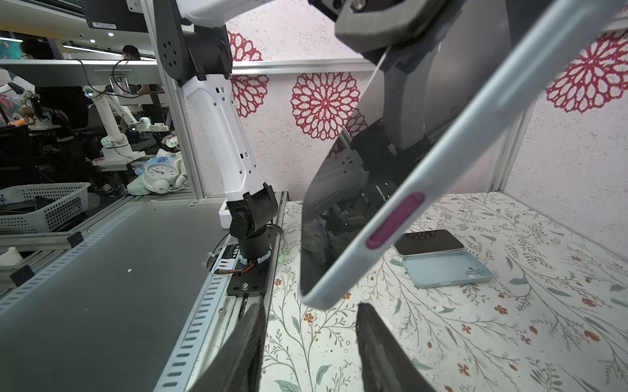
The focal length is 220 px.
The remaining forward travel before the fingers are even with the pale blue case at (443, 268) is 0.266 m.
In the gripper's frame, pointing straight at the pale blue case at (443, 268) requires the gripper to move down.
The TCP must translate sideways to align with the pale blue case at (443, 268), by 0.260 m to the right.
